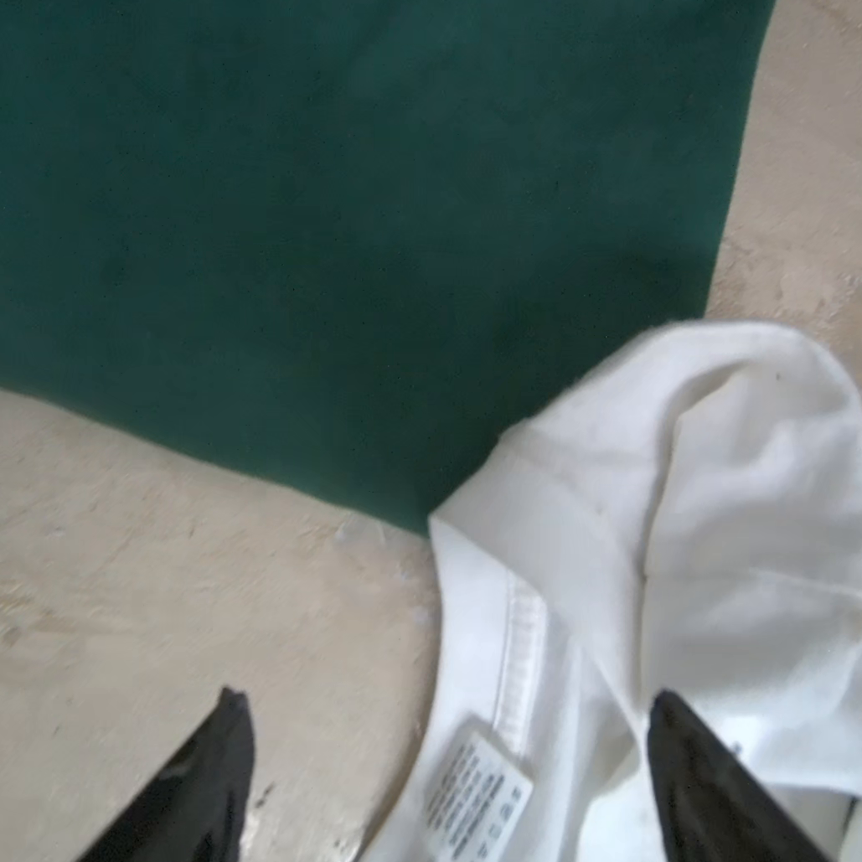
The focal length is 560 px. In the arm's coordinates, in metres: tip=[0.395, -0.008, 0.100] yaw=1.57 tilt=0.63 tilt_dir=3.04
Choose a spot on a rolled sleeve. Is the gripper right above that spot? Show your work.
Rolled sleeve: pixel (747, 467)
Going straight down, the gripper lands at: (426, 613)
Offset right in the picture ≈ 0.077 m
Offset up in the picture ≈ 0.040 m
Picture right, in the arm's axes = (cos(yaw), sin(yaw)) = (cos(1.57), sin(1.57)) = (0.001, 1.000)
Picture up, in the arm's axes = (-sin(yaw), cos(yaw)) = (-1.000, 0.001)
Move = offset right * picture right + offset up * picture up = 0.077 * (0.001, 1.000) + 0.040 * (-1.000, 0.001) = (-0.040, 0.077) m
New position = tip + move = (0.395, -0.008) + (-0.040, 0.077) = (0.355, 0.069) m
Distance to move = sqrt((-0.040)^2 + 0.077^2) = 0.087 m
Lined up (within 0.02 m)? 0.087 >= 0.02, so no
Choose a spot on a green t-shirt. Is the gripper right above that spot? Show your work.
Green t-shirt: pixel (198, 170)
Going straight down, the gripper lands at: (426, 613)
Offset right in the picture ≈ -0.067 m
Offset up in the picture ≈ 0.122 m
Picture right, in the arm's axes = (cos(yaw), sin(yaw)) = (cos(1.57), sin(1.57)) = (0.001, 1.000)
Picture up, in the arm's axes = (-sin(yaw), cos(yaw)) = (-1.000, 0.001)
Move = offset right * picture right + offset up * picture up = -0.067 * (0.001, 1.000) + 0.122 * (-1.000, 0.001) = (-0.122, -0.067) m
New position = tip + move = (0.395, -0.008) + (-0.122, -0.067) = (0.273, -0.075) m
Distance to move = sqrt((-0.122)^2 + (-0.067)^2) = 0.139 m
Lined up (within 0.02 m)? 0.139 >= 0.02, so no
